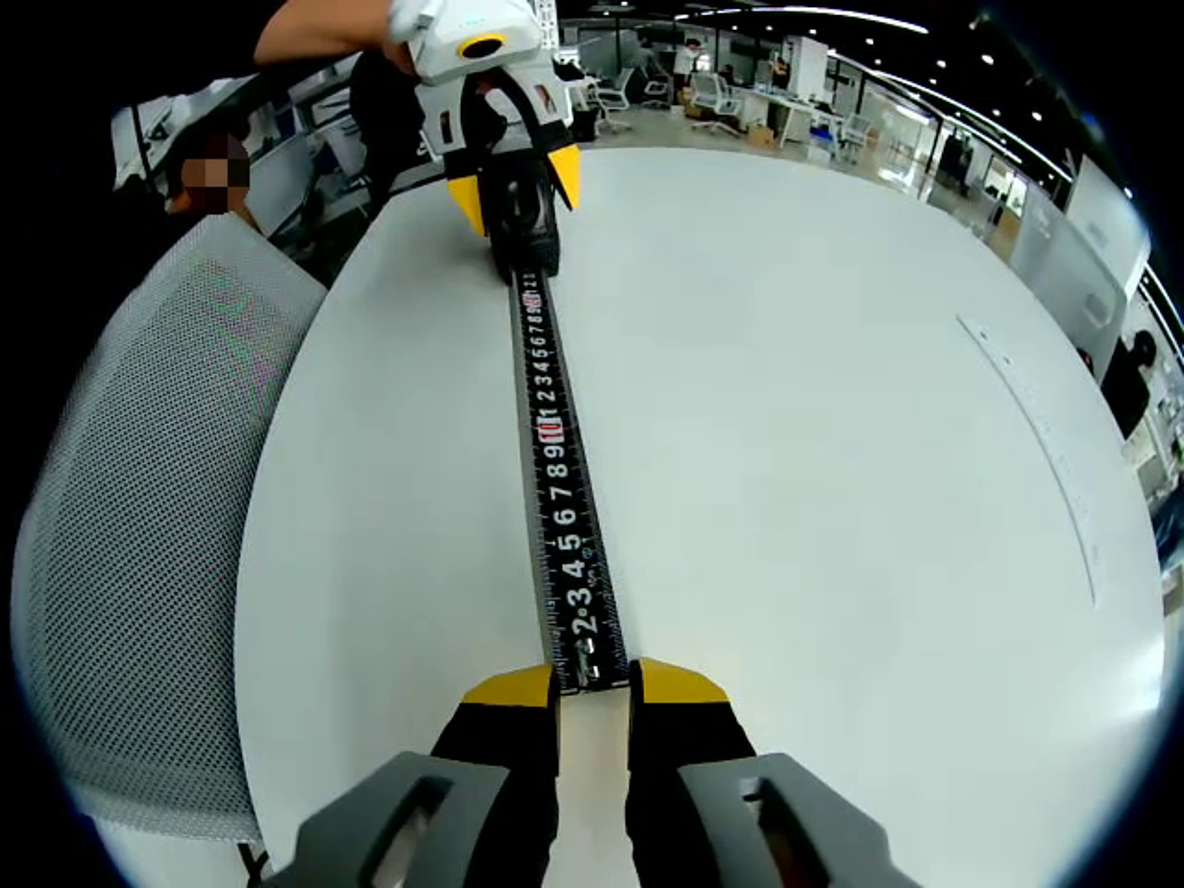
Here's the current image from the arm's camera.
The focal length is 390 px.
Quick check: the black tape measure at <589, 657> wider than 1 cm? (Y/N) Y
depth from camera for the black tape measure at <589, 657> around 4 in
